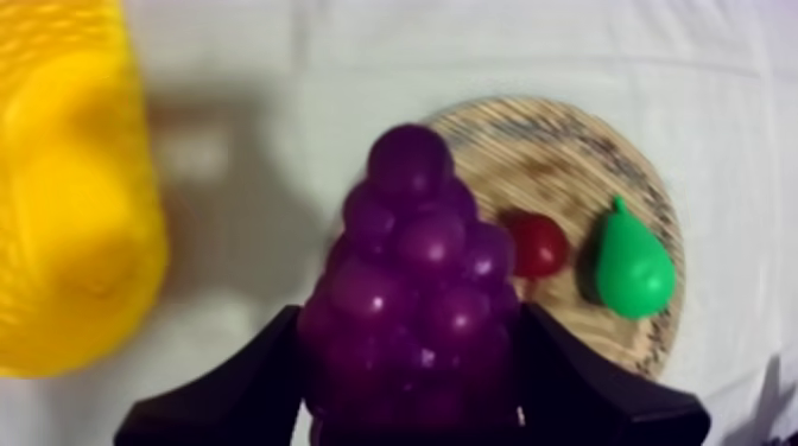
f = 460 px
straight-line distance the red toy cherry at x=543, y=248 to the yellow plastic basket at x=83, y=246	0.34 metres
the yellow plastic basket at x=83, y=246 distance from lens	0.29 metres
